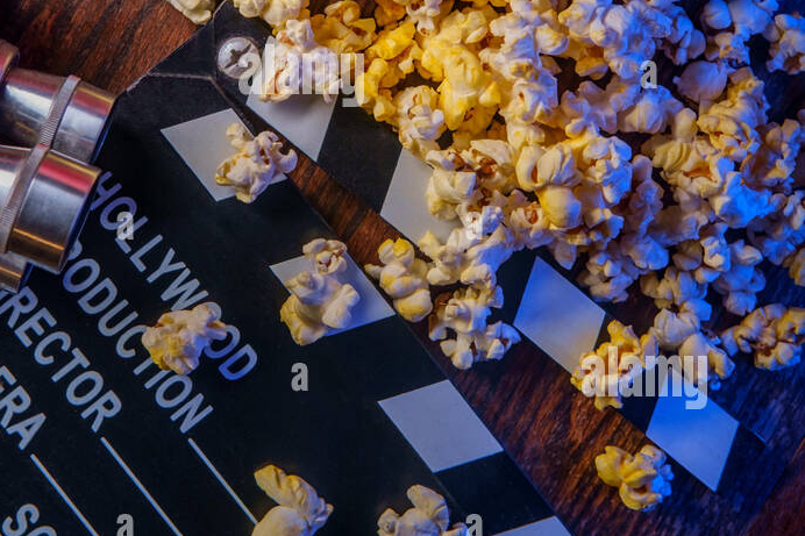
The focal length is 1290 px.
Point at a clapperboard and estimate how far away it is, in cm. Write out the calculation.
Location: (519, 279)
Opposite edges: (204, 37), (756, 483)
Size in pixels = √((756 - 204)² + (483 - 37)²) = 710 px
True size ≈ 20.7 cm
Depth = focal length · true size / size in pixels = 1290 · 20.7 / 710 = 37.6 cm
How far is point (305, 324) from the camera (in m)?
0.367
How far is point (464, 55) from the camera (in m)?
0.357
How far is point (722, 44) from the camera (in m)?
0.372
